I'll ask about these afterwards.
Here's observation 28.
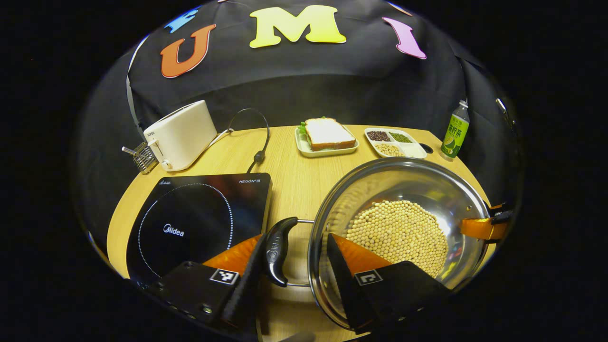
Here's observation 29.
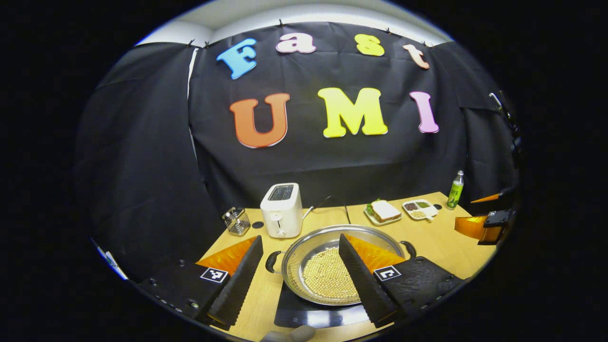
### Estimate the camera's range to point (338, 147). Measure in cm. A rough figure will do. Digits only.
68

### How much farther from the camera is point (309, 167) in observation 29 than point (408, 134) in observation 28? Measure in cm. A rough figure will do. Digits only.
38

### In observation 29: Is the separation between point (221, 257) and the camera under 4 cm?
no

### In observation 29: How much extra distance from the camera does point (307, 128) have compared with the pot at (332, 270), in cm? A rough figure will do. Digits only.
39

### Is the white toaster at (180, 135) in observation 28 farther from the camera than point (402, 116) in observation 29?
no

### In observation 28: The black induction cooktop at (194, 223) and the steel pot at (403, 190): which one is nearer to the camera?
black induction cooktop

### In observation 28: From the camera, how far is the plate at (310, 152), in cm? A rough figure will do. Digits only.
31

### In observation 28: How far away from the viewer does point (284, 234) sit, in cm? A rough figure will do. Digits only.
13

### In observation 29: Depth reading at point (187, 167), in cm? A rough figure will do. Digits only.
59

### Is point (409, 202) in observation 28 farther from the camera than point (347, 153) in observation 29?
no

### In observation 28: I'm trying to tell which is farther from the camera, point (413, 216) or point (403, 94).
point (403, 94)

